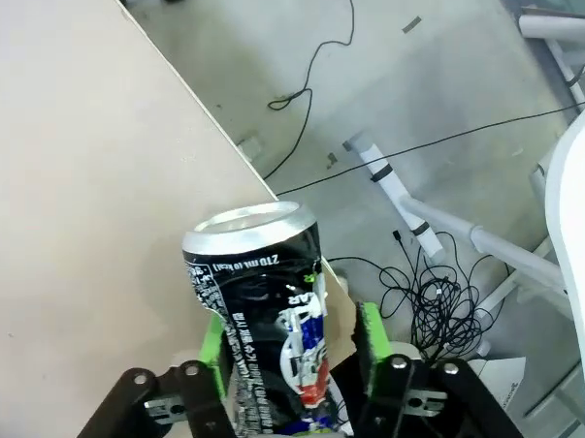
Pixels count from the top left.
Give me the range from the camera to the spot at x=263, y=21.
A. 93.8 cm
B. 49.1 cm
A.
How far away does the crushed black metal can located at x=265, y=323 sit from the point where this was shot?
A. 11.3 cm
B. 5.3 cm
A.
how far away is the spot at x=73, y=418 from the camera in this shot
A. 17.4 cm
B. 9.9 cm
A.
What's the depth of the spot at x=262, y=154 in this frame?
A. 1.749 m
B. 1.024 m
B.
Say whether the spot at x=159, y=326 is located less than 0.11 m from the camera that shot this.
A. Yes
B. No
B.
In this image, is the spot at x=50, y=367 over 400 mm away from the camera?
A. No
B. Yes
A.
